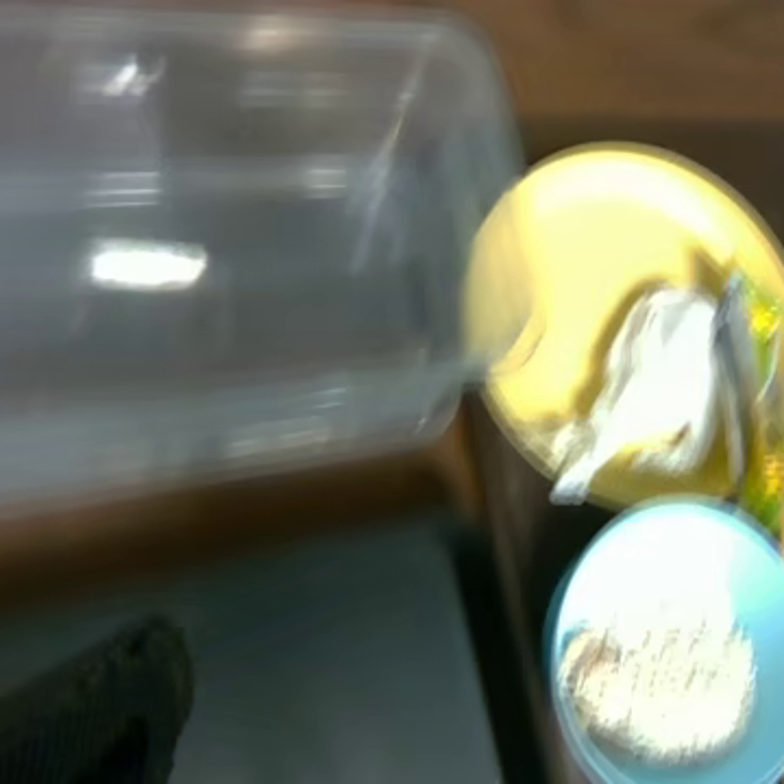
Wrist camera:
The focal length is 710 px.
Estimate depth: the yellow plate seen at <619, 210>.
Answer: About 37.8 cm from the camera.
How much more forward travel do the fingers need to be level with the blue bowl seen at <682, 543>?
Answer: Roughly 18.1 cm ahead of the tips.
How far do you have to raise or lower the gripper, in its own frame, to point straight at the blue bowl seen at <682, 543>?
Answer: It's 12.5 cm down in the gripper's frame.
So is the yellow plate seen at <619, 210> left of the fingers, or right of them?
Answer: right
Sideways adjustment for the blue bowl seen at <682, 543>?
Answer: My estimate is 8.5 cm to the right.
